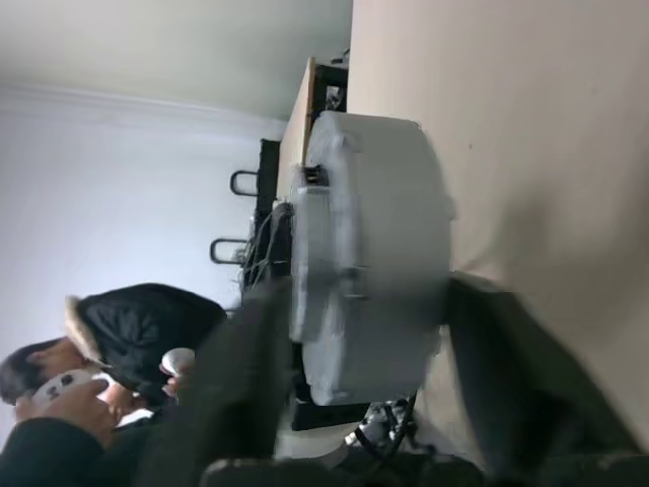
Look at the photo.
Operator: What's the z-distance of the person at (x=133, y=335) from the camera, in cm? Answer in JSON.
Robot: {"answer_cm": 130.8}
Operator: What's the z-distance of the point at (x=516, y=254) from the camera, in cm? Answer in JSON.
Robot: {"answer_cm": 22.2}
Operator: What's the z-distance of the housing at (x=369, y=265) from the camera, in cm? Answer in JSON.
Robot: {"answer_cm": 8.9}
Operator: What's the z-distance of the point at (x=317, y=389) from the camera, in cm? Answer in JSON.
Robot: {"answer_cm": 11.1}
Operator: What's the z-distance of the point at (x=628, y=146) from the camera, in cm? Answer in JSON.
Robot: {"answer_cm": 16.1}
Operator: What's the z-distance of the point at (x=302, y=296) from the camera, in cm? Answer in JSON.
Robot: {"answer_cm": 9.8}
